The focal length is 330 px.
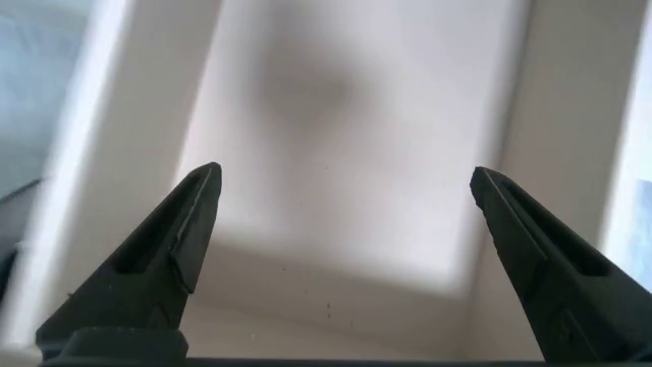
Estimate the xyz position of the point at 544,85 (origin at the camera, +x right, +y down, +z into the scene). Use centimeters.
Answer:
(18.9, -8.3, 28.4)

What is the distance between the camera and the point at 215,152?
12.99 inches

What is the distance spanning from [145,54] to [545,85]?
1.035 feet

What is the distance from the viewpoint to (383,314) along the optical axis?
33.9 centimetres

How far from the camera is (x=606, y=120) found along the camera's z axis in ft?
0.704

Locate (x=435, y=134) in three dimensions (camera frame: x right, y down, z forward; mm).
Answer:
(111, -48, 334)

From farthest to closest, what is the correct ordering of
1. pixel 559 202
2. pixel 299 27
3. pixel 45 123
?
pixel 45 123 > pixel 299 27 > pixel 559 202

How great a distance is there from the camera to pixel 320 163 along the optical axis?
1.095 ft

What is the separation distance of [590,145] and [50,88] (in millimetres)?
873

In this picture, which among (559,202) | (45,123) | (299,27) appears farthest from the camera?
(45,123)

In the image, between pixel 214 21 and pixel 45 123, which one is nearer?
pixel 214 21

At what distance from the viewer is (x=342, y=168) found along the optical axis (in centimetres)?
33.4

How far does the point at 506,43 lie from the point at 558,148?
144mm

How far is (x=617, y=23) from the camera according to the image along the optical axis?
22.4cm

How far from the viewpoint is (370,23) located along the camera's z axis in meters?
0.328

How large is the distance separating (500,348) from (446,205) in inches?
5.21

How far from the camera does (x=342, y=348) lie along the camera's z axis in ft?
1.002

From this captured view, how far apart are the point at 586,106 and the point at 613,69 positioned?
0.087 feet

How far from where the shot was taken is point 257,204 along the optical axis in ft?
1.098

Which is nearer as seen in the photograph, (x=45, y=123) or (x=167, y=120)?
(x=167, y=120)

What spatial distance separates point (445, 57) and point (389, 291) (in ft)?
0.799

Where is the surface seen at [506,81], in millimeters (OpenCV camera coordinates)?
(184, -102, 335)

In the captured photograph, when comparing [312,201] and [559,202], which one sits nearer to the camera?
[559,202]
